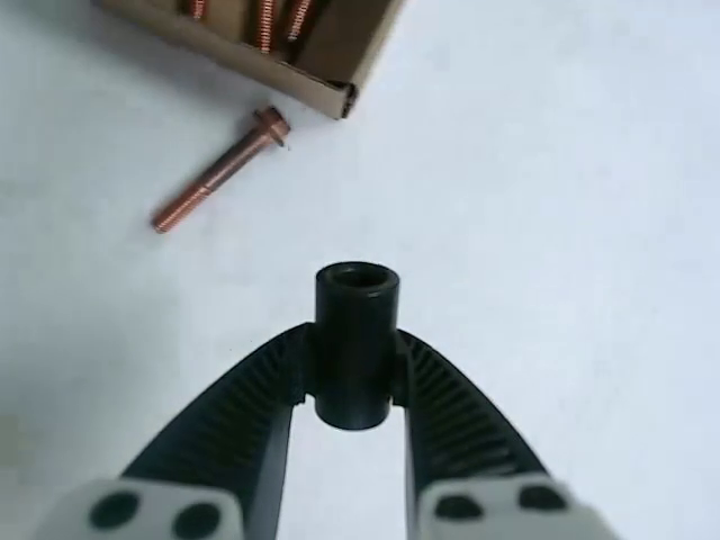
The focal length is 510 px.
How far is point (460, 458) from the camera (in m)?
0.087
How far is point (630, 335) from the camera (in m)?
0.246
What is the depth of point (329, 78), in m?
0.187
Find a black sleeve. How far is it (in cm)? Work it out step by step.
Pixel: (357, 326)
Edge pixels: (354, 261), (354, 430)
Apparent size = 430 - 261 = 169 px
Real size ≈ 4.3 cm
Depth = focal length × real size / apparent size = 510 × 4.3 / 169 = 13.0 cm
